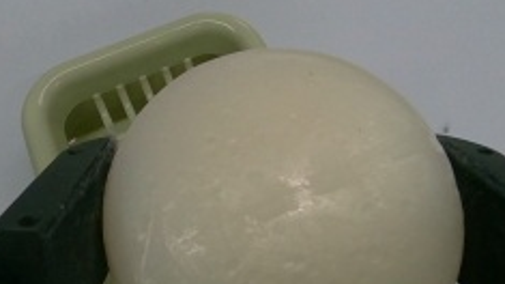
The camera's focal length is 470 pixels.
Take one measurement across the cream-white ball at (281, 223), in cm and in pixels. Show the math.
Actual span ≈ 6.0 cm
Edges: (106, 223), (460, 223)
Span in pixels = 460 - 106 = 354 px
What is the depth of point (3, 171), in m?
0.18
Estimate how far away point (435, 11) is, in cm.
20.5
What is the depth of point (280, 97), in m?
0.08
